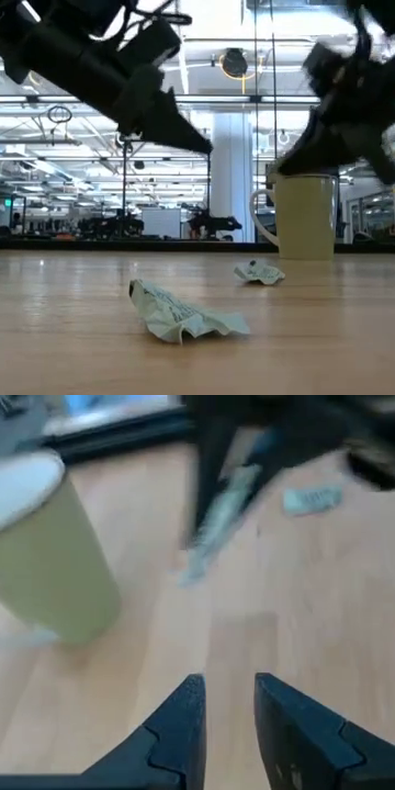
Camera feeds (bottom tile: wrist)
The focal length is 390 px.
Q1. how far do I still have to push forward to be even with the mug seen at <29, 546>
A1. 138 mm.

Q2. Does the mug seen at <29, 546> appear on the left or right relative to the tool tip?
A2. Left.

